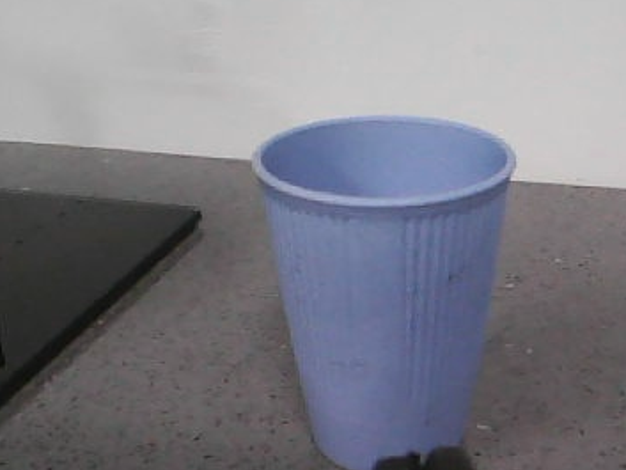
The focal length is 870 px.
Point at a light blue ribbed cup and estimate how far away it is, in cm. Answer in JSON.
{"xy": [382, 203], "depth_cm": 23.6}
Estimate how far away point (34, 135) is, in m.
0.608
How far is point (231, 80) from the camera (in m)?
0.568
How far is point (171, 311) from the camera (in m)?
0.402
